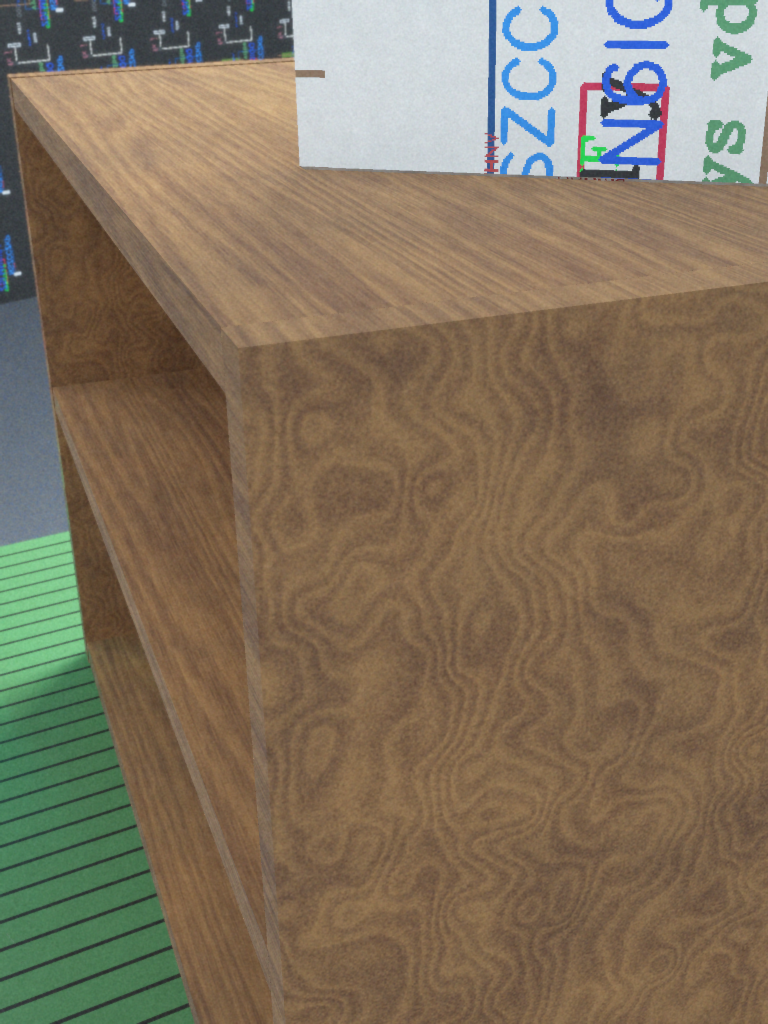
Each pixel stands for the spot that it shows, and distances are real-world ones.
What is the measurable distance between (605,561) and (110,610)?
17.46 inches

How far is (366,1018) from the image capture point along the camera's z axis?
0.269 metres

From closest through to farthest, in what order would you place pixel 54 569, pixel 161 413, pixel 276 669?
pixel 276 669 → pixel 161 413 → pixel 54 569

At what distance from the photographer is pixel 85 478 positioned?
506mm

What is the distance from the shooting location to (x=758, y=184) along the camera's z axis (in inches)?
12.09

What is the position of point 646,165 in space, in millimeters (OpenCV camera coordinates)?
(63, -83, 313)

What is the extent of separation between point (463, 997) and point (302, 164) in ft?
0.675

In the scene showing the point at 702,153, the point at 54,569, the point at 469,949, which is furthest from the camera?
the point at 54,569

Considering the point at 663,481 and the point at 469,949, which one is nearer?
the point at 663,481

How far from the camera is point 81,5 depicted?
3.895 metres

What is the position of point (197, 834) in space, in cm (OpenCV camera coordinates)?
(-7.3, 12.7, 51.4)

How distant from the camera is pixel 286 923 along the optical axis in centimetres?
25.1

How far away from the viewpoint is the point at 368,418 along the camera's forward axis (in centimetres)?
21.4

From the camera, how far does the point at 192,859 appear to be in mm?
501

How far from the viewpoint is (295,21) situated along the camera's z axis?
324 millimetres

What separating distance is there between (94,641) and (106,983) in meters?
0.222

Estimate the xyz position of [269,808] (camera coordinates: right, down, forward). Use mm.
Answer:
(-21, 54, 240)

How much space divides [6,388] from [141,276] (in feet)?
10.374

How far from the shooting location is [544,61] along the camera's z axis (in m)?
0.310

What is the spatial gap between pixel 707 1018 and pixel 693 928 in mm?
30

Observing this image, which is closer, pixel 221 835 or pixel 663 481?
pixel 663 481

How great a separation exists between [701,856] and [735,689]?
0.042 metres

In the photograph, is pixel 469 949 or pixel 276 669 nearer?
pixel 276 669
